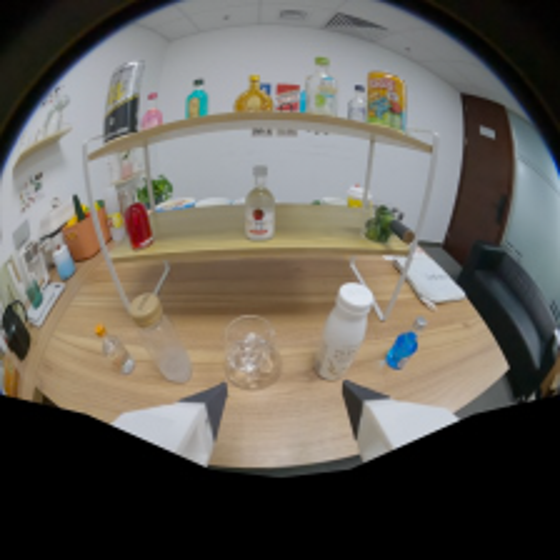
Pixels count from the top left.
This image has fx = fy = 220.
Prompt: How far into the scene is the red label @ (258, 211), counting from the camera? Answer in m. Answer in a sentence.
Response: Looking through the camera, the red label @ (258, 211) is about 0.263 m away.

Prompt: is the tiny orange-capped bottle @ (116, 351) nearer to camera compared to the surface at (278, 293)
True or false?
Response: true

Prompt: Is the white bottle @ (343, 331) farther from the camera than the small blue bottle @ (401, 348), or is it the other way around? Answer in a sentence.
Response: Of the pair the white bottle @ (343, 331) and the small blue bottle @ (401, 348), the one farther out is the small blue bottle.

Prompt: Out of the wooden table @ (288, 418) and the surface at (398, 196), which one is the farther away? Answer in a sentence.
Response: Depth comparison of the wooden table @ (288, 418) and the surface at (398, 196): the farther is the surface at (398, 196).

